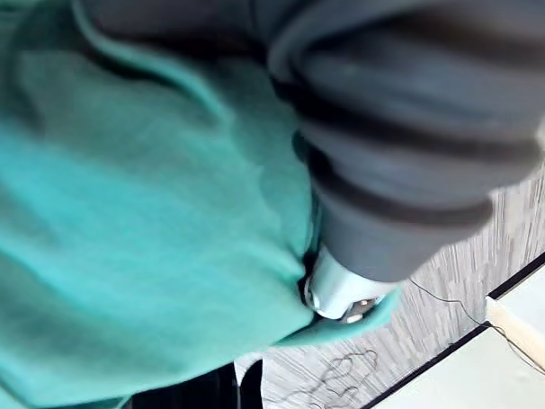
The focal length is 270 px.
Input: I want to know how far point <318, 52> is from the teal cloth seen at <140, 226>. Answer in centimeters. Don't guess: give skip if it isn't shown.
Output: 4.7 centimeters
